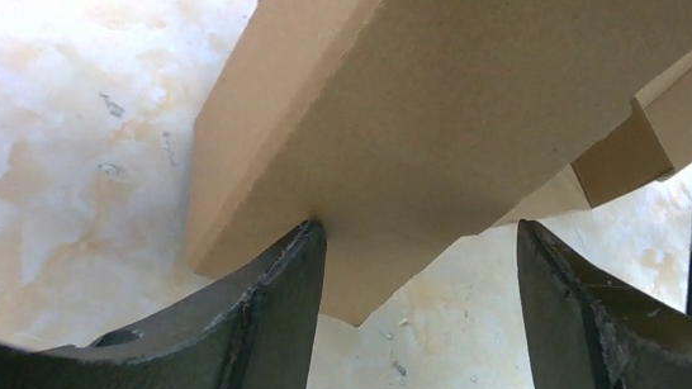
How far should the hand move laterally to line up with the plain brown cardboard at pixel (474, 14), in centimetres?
1.1 right
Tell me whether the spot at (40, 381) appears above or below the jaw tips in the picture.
below
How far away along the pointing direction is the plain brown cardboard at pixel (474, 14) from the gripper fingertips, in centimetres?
0.6
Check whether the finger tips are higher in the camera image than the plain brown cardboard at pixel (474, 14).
no
